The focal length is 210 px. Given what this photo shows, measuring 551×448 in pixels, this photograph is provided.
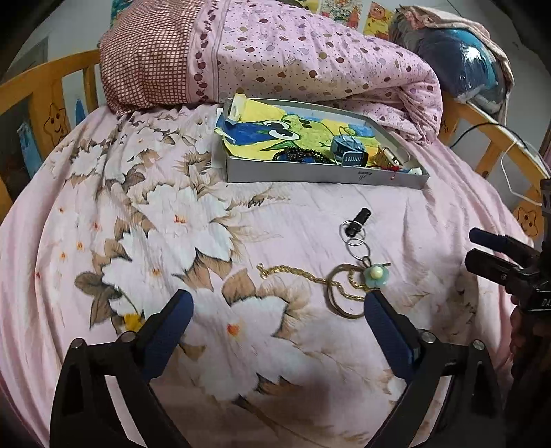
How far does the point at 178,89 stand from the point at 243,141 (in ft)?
0.721

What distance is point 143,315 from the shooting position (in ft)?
0.419

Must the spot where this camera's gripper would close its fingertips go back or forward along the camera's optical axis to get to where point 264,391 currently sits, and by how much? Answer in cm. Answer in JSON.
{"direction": "back", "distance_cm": 2.3}

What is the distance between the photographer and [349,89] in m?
0.376

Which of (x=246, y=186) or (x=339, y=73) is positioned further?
(x=339, y=73)

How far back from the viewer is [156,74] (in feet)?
0.942

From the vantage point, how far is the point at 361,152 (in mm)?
245

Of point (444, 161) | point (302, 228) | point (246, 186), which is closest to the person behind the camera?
point (302, 228)

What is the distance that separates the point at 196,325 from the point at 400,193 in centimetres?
31.9

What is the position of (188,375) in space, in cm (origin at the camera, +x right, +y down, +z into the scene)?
(-5.8, 9.3, 10.6)

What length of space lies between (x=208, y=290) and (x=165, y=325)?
7.6 centimetres

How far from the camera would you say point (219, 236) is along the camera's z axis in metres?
0.187

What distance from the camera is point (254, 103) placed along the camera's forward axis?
0.371 meters

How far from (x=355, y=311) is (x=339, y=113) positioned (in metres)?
0.443

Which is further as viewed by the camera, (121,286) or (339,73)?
(339,73)

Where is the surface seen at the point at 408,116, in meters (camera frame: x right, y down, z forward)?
(0.389, -0.338, 0.464)

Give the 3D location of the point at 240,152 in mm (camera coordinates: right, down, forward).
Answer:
(-51, -111, 279)

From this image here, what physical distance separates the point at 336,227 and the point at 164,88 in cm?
43.2

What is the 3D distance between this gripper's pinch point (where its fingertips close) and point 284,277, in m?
0.040

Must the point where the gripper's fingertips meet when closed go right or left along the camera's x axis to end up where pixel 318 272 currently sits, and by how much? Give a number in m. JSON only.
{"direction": "right", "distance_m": 0.037}

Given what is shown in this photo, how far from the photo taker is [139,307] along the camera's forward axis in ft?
0.427

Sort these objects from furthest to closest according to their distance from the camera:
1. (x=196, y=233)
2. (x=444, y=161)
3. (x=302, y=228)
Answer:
(x=444, y=161) > (x=302, y=228) > (x=196, y=233)

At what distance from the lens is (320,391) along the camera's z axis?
112 millimetres

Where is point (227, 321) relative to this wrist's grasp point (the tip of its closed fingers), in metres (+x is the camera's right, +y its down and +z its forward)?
(-0.034, 0.028, 0.007)

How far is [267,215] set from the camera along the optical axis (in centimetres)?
21.2

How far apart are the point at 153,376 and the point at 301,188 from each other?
23.3cm

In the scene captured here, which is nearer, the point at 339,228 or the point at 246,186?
the point at 339,228
